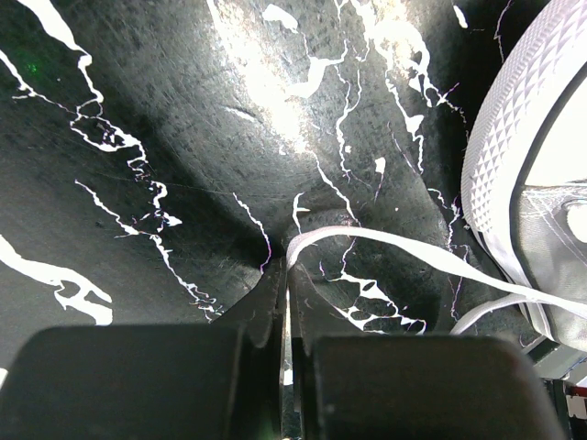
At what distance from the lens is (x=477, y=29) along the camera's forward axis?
133 millimetres

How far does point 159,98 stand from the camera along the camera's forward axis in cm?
10.3

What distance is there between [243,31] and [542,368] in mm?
402

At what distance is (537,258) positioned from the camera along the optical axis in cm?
17.7

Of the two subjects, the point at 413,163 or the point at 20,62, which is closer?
the point at 20,62

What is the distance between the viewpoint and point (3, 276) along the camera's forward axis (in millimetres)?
111

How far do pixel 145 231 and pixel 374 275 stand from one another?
0.110m

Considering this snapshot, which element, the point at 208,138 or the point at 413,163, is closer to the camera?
the point at 208,138

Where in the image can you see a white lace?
(413,252)

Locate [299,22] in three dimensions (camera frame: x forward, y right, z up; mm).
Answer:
(108, 1, 61)

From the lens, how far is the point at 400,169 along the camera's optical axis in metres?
0.152

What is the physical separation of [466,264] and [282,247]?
0.120 meters

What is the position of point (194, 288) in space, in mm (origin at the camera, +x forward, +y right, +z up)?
(141, -39, -26)

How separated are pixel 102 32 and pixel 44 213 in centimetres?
5.5

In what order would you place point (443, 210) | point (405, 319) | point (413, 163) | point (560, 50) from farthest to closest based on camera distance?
point (405, 319)
point (443, 210)
point (413, 163)
point (560, 50)

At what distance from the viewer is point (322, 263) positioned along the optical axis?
16.1cm

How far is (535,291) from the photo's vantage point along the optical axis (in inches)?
7.94

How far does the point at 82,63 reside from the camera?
9.3cm
